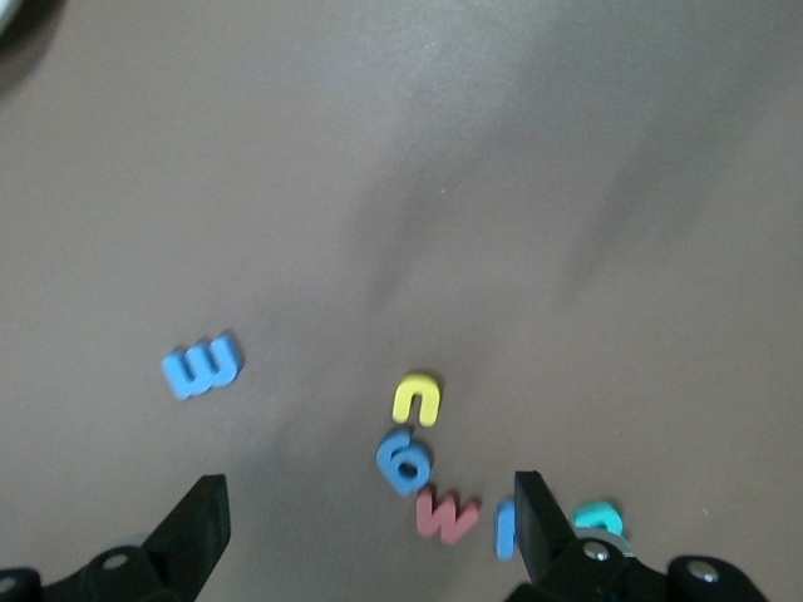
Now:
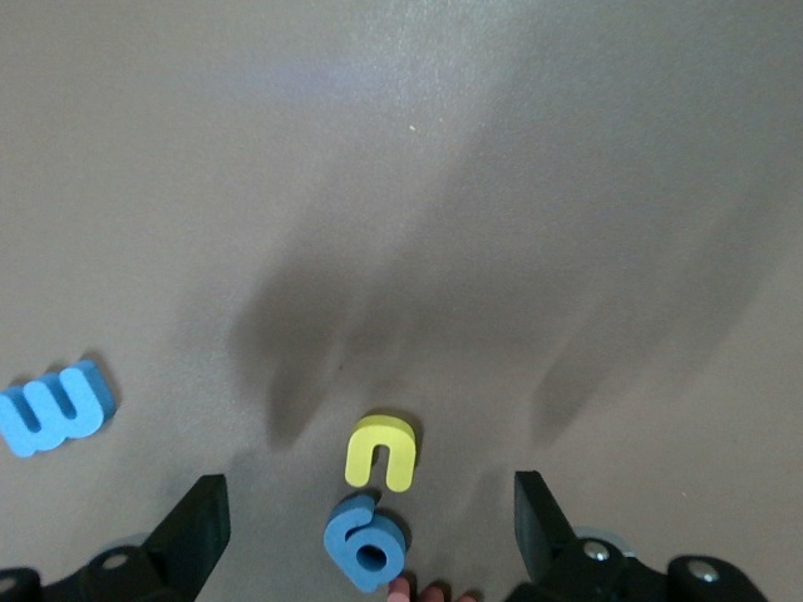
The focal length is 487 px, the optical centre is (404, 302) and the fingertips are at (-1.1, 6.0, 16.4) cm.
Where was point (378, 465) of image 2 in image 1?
[414, 408]
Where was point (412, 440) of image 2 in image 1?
[437, 392]
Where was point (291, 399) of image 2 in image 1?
[358, 362]
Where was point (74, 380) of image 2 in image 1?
[219, 348]
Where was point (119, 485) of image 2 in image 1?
[240, 420]
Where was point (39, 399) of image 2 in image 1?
[195, 360]
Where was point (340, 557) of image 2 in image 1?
[387, 470]
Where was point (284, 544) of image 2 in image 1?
[348, 462]
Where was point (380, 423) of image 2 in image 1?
[417, 379]
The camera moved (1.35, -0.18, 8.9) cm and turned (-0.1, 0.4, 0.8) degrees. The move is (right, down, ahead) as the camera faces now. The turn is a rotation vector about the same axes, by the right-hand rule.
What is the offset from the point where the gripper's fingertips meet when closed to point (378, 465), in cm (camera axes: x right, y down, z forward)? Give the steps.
Same point in image 1: (414, 408)
Lens distortion: small
With the camera's turn undone = (414, 408) rotated by (0.1, -0.4, -0.8) degrees = (412, 407)
Shift in y = 407 - 465 = -58 px
Pixels from centre = 407 - 302 = 105 px
Depth = (focal length × move down - pixels from centre × move ahead) / shift = (487 × (-0.18) - 105 × 8.9) / (-58) = (-87.66 - 934.5) / (-58) = -1022.16 / (-58) = 17.6 cm
Right of the camera = (x - centre x) × depth / focal length = (378 - 404) × 17.6 / 487 = -0.9 cm
Down from the camera = (y - centre y) × depth / focal length = (465 - 302) × 17.6 / 487 = 5.9 cm
From the fingertips = (right, down, depth) - fingertips = (-0.9, 5.9, 17.6) - (-1.1, 6.0, 16.4) = (0.2, -0.1, 1.2) cm
Would closing now pinch that exact spot? maybe
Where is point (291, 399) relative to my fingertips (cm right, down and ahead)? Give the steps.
Same point in image 1: (358, 362)
Lens distortion: small
With the camera's turn undone = (358, 362) rotated by (0.1, -0.4, -0.8) degrees = (355, 362)
Shift in x = 355 - 291 = 64 px
Pixels from centre = 355 - 404 = -49 px
Depth = (focal length × move right - pixels from centre × move ahead) / shift = (487 × 1.35 - (-49) × 8.9) / 64 = (657.45 - (-436.1)) / 64 = 1093.55 / 64 = 17.1 cm
Right of the camera = (x - centre x) × depth / focal length = (291 - 404) × 17.1 / 487 = -4.0 cm
Down from the camera = (y - centre y) × depth / focal length = (399 - 302) × 17.1 / 487 = 3.4 cm
From the fingertips = (right, down, depth) - fingertips = (-4.0, 3.4, 17.1) - (-1.1, 6.0, 16.4) = (-2.9, -2.6, 0.7) cm
Would closing now pinch that exact spot? no
